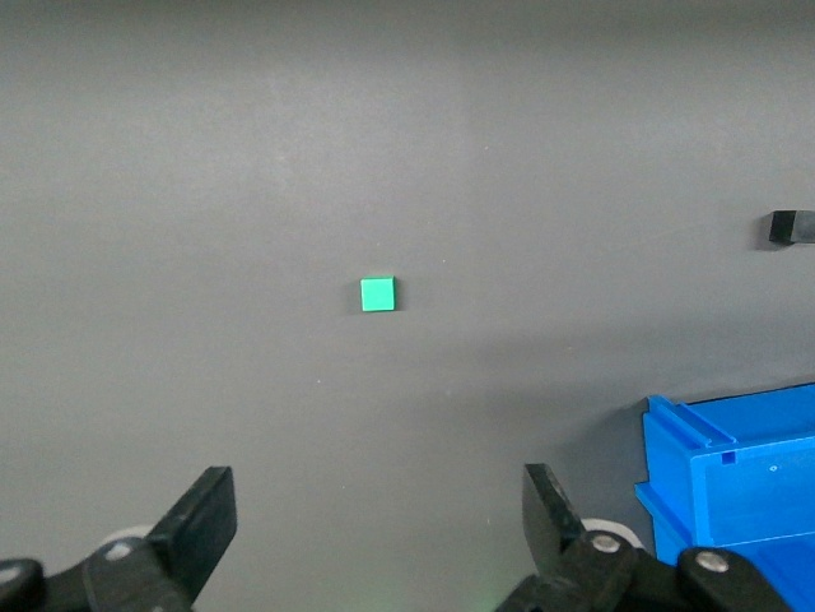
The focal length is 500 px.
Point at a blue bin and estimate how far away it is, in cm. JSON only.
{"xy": [731, 462], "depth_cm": 46.7}
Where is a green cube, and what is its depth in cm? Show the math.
Pixel: (377, 290)
Endpoints: (362, 294), (395, 294)
Apparent size = 395 − 362 = 33 px
Physical size ≈ 3.8 cm
Depth = focal length × physical size / apparent size = 500 × 3.8 / 33 = 57.6 cm
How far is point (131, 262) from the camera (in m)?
0.587
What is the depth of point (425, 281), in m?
0.588
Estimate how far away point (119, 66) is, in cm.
54.7
